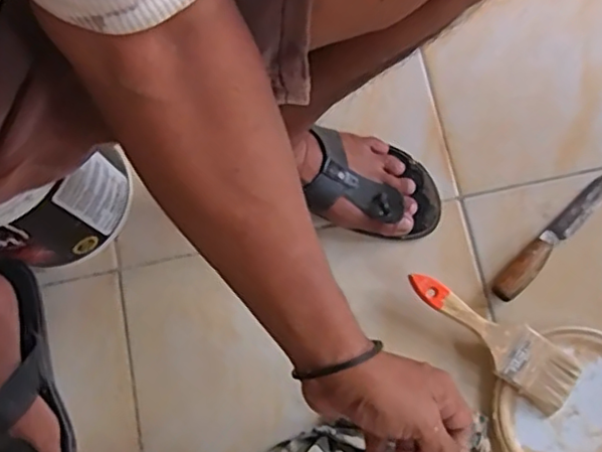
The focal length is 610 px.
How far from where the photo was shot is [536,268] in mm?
650

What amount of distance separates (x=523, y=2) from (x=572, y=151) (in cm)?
20.9

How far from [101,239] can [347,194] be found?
279mm

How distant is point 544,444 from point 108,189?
1.764ft

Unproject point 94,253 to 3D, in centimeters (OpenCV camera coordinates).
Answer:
(-23.0, 3.1, 71.7)

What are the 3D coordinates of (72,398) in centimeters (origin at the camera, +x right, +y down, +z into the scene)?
(-25.1, 19.2, 70.6)

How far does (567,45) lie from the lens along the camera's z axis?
2.442 feet

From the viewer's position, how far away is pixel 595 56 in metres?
0.742

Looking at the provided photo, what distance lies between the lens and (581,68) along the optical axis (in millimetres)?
734

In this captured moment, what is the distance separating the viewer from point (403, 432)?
15.81 inches

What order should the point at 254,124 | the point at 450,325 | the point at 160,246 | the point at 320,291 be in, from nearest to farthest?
the point at 254,124 < the point at 320,291 < the point at 450,325 < the point at 160,246

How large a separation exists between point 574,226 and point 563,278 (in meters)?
0.062

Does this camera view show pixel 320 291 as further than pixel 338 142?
No

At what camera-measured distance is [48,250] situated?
66.0cm

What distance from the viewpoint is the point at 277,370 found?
66.5 cm

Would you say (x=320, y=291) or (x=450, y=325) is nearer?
(x=320, y=291)

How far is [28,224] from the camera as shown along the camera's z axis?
1.973ft

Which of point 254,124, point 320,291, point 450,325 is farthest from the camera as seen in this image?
point 450,325

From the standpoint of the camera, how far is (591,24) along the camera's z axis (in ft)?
2.468

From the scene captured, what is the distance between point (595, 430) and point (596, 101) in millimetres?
392

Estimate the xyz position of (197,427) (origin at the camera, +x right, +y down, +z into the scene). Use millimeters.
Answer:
(-109, 215, 660)

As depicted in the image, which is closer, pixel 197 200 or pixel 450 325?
pixel 197 200

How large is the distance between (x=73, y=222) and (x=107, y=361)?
16.7 cm
